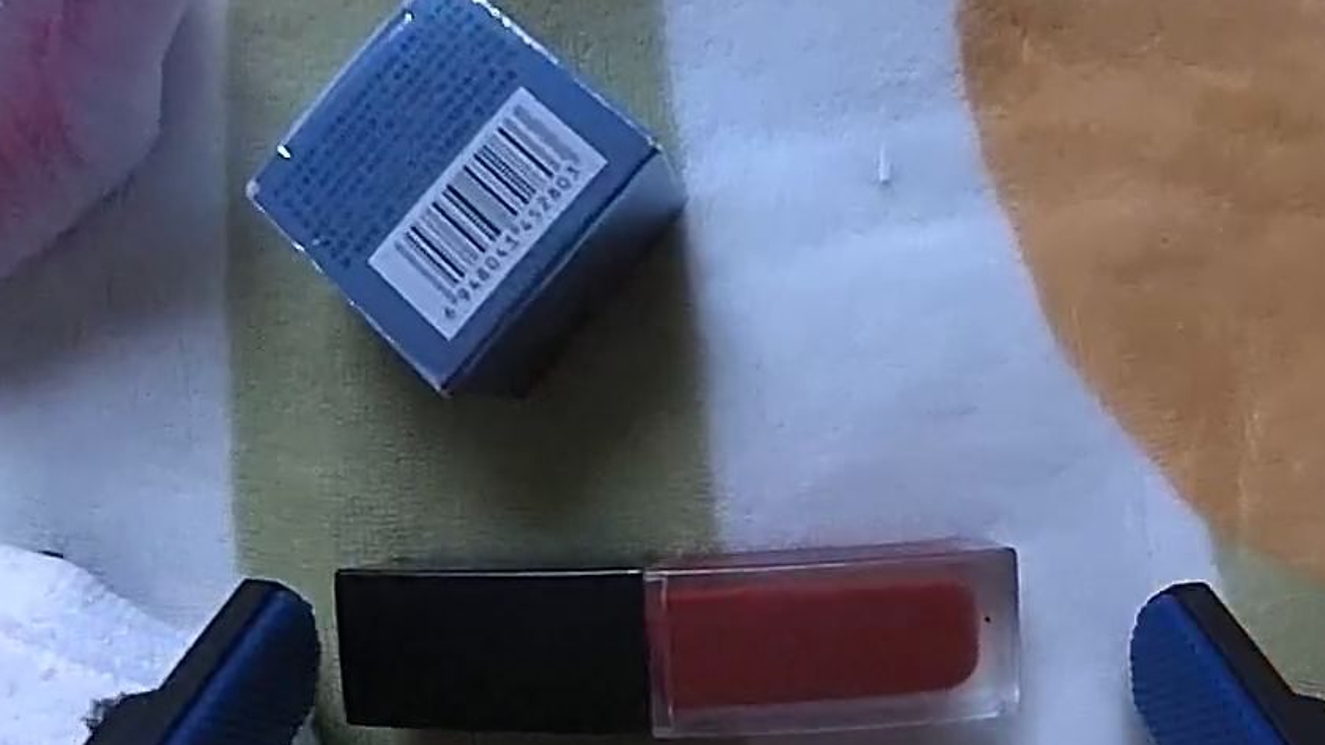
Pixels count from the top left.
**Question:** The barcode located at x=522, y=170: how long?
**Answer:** 2.6 cm

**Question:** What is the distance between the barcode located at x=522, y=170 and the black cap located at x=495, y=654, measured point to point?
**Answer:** 5.6 cm

